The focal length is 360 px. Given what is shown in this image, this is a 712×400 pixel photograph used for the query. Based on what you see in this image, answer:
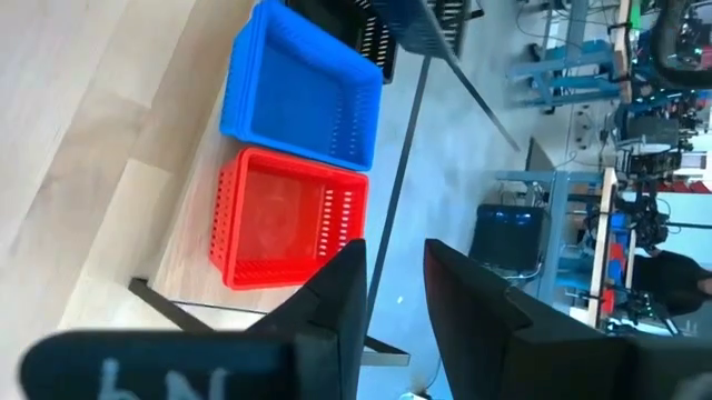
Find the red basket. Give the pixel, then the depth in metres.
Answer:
(283, 217), 0.379 metres

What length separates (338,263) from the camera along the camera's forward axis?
0.08 m

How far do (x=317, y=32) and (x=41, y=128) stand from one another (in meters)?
0.22

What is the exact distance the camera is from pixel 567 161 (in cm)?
407.9

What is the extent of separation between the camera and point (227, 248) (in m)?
0.29

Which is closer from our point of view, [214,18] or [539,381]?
[539,381]

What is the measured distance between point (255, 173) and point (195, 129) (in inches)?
2.74

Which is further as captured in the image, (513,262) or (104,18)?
(513,262)

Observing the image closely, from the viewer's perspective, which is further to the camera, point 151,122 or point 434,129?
point 434,129

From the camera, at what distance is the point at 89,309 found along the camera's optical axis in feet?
0.98

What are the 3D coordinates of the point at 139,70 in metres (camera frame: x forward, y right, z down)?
(0.300, -0.184, -0.108)

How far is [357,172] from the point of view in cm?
36.9

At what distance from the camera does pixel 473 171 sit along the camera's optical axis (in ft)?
8.25

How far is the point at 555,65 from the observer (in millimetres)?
2890

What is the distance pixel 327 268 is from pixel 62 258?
0.31 m

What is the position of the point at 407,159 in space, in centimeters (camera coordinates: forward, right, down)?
(192.5, 28.1, -20.6)

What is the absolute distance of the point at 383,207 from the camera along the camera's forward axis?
5.911ft

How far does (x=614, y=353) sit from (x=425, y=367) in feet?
8.14
